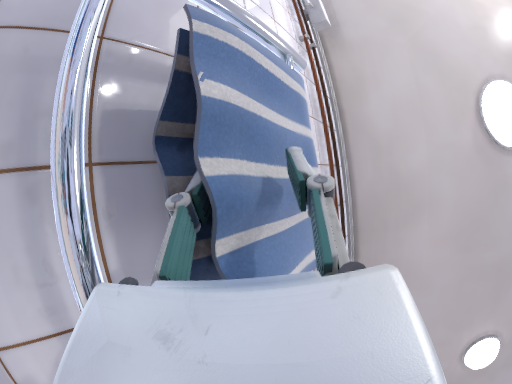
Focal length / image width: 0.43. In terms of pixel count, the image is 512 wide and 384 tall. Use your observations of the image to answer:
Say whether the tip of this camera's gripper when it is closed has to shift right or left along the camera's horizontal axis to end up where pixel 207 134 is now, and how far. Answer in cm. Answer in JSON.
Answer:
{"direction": "left", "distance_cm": 2.8}

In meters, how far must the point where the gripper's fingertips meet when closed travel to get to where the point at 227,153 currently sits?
0.027

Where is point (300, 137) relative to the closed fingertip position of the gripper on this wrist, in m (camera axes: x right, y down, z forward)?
(0.057, -0.052, 0.082)

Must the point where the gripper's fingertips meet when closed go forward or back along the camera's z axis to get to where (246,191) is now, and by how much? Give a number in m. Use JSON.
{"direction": "back", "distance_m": 0.020}

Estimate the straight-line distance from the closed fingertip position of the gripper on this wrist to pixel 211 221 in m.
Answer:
0.055

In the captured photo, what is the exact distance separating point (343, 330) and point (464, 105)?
1.044 m

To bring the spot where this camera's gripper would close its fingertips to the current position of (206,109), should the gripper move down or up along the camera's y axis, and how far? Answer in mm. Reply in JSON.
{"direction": "up", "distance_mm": 40}

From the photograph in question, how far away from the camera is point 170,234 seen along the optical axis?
103 millimetres

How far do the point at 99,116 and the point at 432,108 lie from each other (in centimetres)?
102.9

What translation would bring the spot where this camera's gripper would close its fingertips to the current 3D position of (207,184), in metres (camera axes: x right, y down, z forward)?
(-0.026, 0.009, -0.041)

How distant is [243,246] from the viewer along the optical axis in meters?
0.160

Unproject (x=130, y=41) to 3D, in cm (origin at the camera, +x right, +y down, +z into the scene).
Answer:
(-15.4, -18.5, 19.4)

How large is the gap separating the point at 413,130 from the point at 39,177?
41.08 inches

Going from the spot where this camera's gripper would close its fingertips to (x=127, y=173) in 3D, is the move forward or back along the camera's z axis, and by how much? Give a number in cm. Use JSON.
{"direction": "forward", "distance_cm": 2.8}

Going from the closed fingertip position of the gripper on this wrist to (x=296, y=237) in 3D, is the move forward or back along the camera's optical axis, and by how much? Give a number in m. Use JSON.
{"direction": "forward", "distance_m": 0.057}

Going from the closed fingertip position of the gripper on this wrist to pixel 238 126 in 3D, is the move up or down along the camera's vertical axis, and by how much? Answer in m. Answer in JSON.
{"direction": "up", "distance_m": 0.038}

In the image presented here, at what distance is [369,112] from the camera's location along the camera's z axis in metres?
0.811

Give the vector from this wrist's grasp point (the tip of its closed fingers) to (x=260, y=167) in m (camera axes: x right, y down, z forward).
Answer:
(0.008, -0.008, 0.016)

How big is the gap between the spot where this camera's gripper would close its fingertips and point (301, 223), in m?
0.104

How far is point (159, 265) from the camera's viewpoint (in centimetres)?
8.6
